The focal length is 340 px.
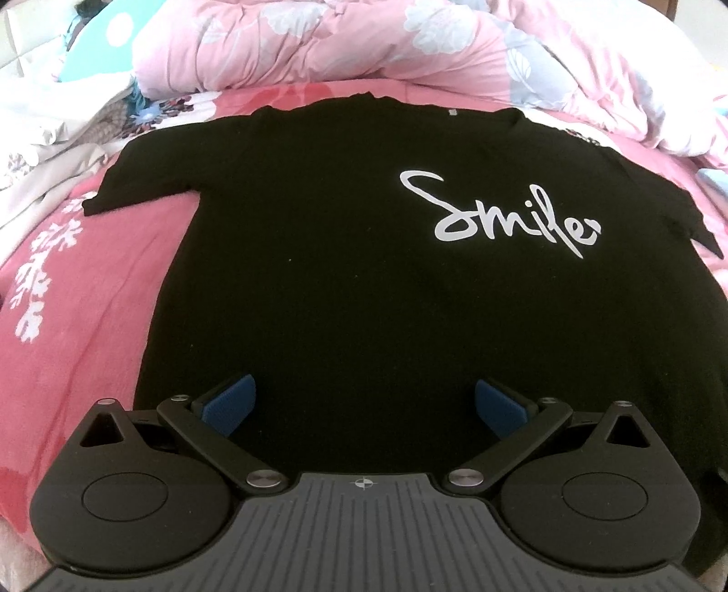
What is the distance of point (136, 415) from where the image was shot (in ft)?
0.260

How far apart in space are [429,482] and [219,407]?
0.072 m

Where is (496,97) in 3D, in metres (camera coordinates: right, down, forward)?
(0.184, -0.287, 0.398)

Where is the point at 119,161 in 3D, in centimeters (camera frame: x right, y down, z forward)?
(-25.3, -14.2, 26.3)

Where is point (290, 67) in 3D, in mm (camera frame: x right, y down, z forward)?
(-100, -307, 368)

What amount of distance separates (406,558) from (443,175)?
0.264 m

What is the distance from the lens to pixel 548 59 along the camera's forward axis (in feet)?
1.150

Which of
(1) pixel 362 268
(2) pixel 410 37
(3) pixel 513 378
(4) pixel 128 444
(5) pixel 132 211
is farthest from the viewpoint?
(2) pixel 410 37

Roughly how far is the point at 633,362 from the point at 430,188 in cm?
18.6

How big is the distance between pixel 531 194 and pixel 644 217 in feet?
0.477

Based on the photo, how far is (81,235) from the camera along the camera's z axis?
0.636 ft

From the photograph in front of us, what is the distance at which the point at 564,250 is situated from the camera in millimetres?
211

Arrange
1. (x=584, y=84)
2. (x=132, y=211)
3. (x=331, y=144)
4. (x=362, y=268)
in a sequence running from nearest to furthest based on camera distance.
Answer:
(x=362, y=268) < (x=132, y=211) < (x=331, y=144) < (x=584, y=84)

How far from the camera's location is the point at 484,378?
0.138 metres

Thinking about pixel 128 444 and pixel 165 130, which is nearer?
pixel 128 444

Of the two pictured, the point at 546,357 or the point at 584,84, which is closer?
the point at 546,357

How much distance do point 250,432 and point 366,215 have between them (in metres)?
0.148

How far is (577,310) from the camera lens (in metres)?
0.177

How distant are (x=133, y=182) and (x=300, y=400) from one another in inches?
9.78

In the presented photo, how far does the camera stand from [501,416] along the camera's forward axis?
0.113 meters

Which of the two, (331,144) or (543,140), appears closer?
(331,144)

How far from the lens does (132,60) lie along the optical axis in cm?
27.3

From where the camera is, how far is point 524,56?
34.2 centimetres
